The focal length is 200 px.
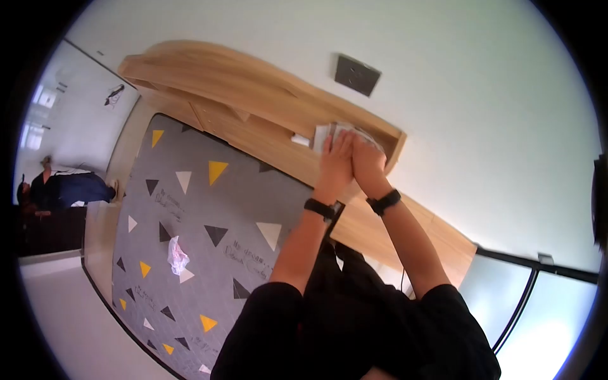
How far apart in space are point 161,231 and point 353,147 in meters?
1.209

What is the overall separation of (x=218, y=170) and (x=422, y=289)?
1020 millimetres

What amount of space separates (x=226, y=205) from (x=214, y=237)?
193mm

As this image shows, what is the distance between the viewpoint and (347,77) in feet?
1.072

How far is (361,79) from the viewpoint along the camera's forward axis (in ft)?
1.032

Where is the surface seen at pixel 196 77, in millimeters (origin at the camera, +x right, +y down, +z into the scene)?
(-403, -447, 493)

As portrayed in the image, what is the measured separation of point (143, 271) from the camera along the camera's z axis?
3.094 feet

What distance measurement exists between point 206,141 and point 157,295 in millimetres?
1120

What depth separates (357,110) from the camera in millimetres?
413

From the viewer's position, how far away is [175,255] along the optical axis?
0.885 metres

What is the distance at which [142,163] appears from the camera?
95.7 cm

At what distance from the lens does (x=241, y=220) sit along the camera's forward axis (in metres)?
0.959

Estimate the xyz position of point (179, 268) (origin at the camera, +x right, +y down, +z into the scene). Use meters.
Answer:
(-0.780, 0.380, 0.922)

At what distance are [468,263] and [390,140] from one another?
943 millimetres

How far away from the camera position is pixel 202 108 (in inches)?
26.43

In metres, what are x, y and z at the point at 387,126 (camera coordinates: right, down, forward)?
(0.183, -0.183, 0.412)

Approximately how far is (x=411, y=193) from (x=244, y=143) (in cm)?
80.1

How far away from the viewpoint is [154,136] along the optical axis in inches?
37.30
